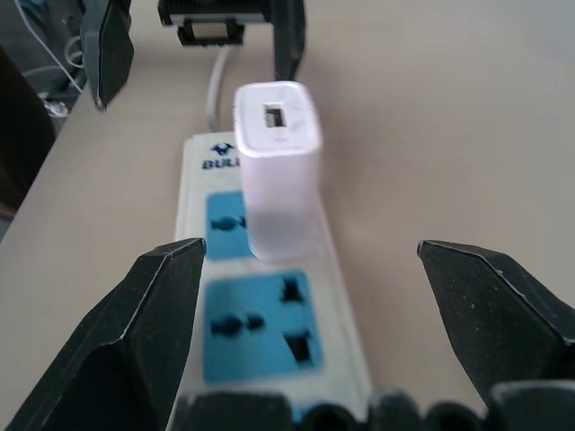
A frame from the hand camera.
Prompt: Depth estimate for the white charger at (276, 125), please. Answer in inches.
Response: 4.7 in

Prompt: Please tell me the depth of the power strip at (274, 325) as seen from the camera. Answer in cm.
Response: 12.1 cm

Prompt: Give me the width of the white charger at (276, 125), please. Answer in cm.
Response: 2.6 cm

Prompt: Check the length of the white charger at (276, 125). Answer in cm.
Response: 6.7 cm

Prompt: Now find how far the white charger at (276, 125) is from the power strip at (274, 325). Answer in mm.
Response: 68 mm

